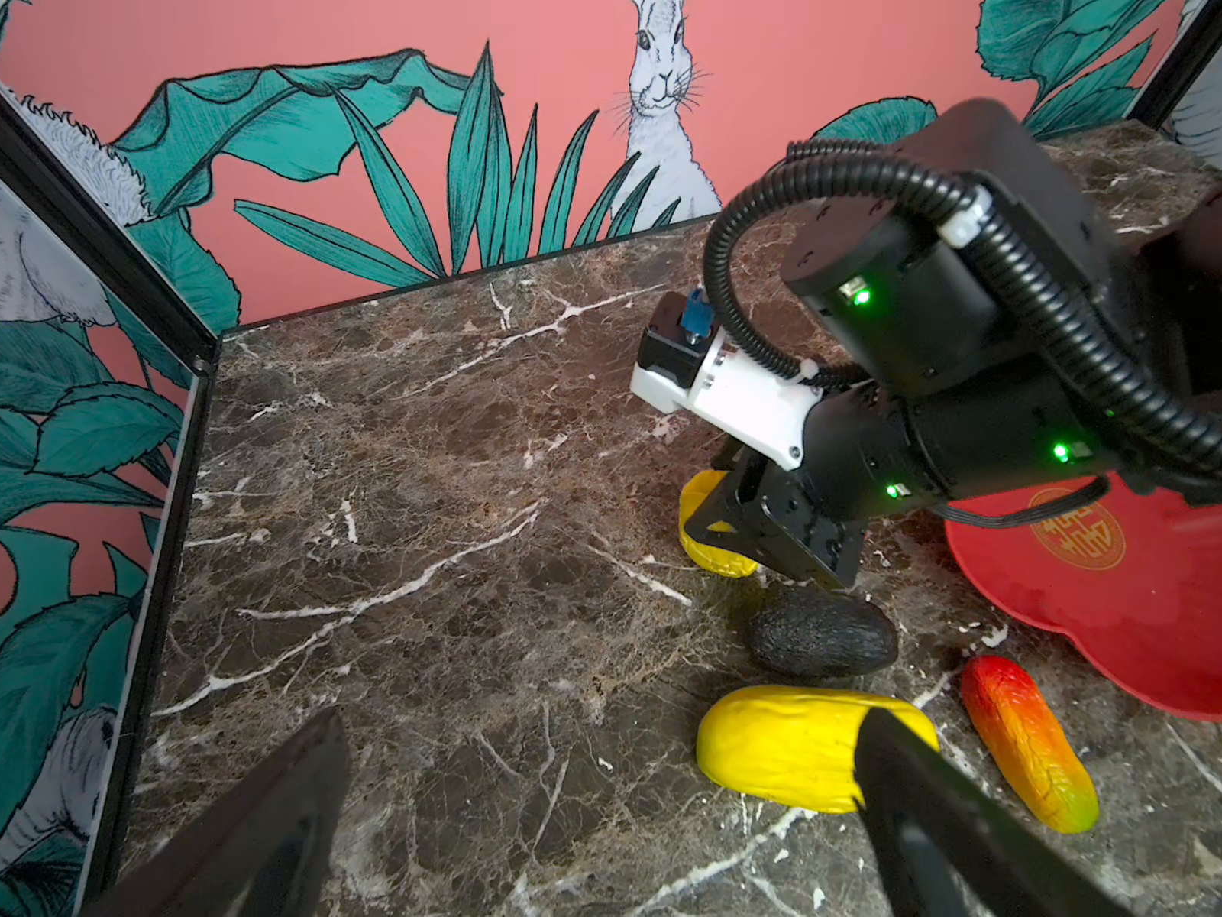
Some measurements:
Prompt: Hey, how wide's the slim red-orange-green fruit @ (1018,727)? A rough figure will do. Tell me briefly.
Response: It's about 37 millimeters across.

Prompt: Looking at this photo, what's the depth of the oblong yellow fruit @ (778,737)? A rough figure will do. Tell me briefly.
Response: Depth: 272 millimeters.

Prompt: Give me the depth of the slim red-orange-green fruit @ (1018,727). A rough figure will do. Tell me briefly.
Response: That's 276 millimeters.

